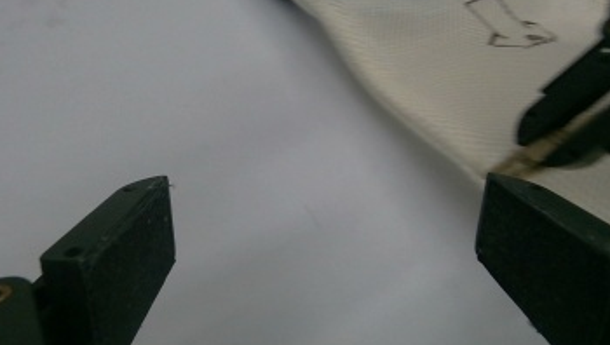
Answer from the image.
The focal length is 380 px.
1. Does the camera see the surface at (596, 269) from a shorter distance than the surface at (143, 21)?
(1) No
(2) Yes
2
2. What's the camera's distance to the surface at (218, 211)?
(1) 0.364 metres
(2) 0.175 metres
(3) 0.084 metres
2
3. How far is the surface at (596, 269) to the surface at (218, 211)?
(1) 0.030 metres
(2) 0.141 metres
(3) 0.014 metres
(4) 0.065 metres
2
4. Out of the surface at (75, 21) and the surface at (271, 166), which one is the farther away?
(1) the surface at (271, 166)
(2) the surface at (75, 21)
2
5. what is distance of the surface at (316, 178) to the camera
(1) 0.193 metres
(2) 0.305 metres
1
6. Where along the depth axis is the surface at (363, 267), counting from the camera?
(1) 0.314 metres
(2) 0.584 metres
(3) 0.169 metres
3
